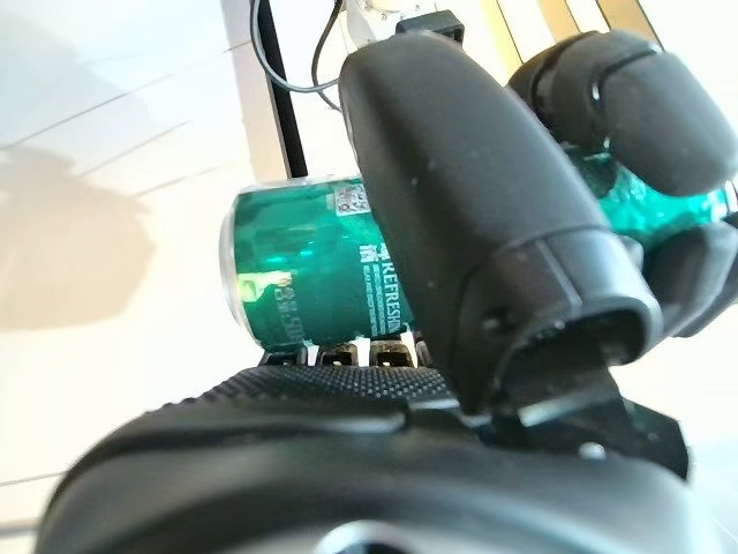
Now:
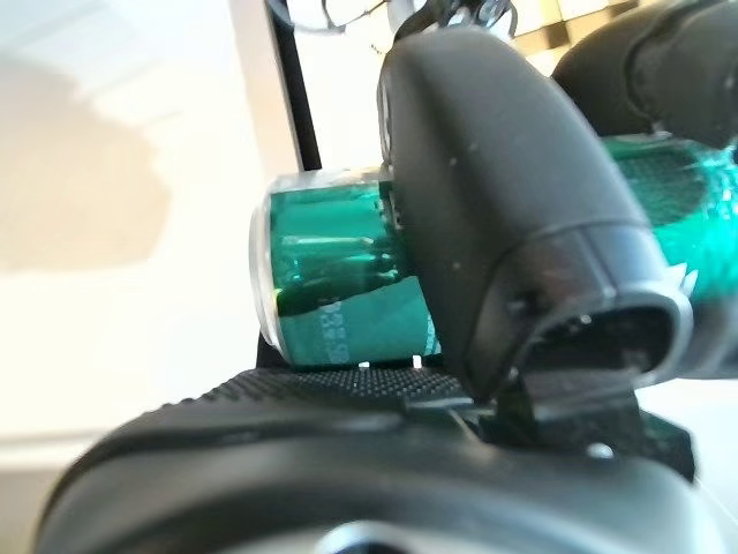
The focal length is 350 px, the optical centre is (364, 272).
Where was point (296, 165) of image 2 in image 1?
hidden
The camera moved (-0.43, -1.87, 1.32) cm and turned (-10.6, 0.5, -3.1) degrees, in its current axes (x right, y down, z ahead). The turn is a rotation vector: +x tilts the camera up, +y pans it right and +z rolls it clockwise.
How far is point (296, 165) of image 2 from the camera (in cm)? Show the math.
Match in image 1: hidden, so can't triangulate
Estimated depth: about 32.7 cm
